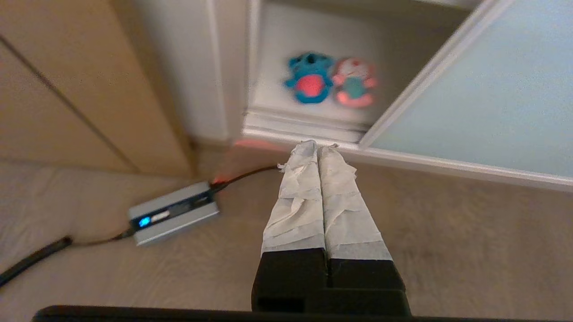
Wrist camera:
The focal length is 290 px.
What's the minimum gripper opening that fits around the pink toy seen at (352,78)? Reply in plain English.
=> Roughly 13.3 cm.
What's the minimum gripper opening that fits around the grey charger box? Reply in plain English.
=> Roughly 10.6 cm.
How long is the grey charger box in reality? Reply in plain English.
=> Best guess, 22.0 cm.
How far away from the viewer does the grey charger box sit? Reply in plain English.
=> Estimated at 80.3 cm.
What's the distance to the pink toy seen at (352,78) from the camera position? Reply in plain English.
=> 92.5 cm.
